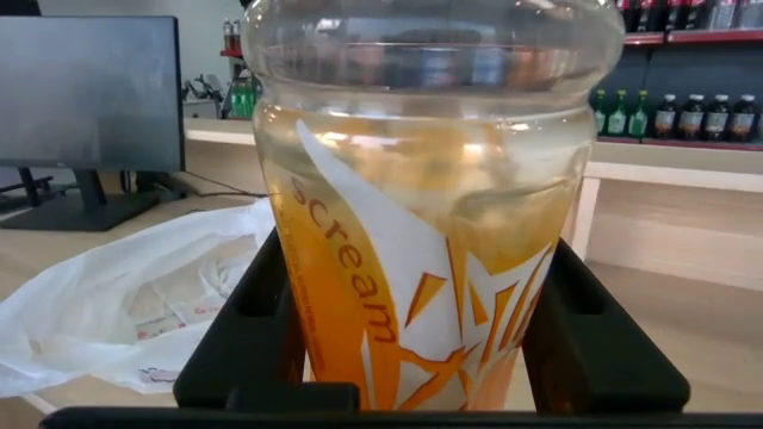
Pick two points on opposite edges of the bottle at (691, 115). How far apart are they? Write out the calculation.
Physical span ~ 20.0 cm
Endpoints: (687, 140), (695, 94)
Span in pixels = sqrt((695 - 687)**2 + (140 - 94)**2) = 47 px
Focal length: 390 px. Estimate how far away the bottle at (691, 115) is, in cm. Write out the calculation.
Distance from the camera = focal length * physical span / span in pixels = 390 * 20.0 / 47 = 166.0 cm
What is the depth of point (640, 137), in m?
1.837
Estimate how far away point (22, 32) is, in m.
0.731
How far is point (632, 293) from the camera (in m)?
0.493
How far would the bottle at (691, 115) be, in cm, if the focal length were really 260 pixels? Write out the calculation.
Distance from the camera = focal length * physical span / span in pixels = 260 * 20.0 / 47 = 110.6 cm
